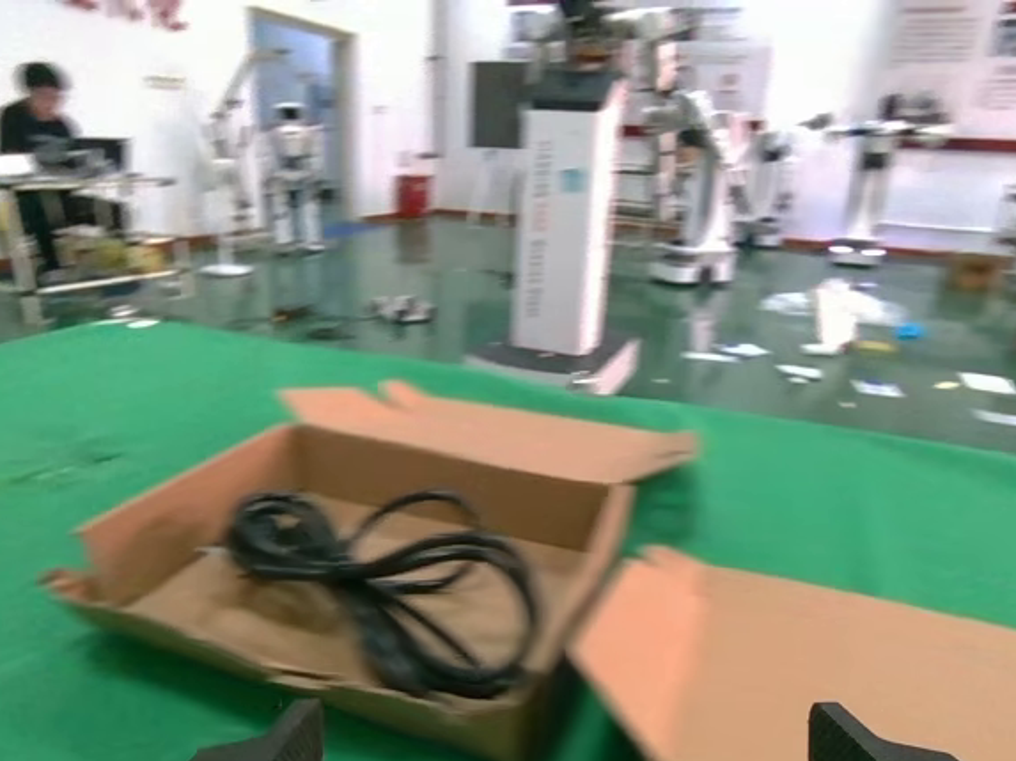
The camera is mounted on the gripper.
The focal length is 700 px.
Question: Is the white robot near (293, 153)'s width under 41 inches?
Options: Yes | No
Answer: Yes

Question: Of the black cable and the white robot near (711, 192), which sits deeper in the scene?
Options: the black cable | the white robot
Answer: the white robot

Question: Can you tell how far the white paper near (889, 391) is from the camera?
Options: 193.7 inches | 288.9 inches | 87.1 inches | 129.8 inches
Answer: 129.8 inches

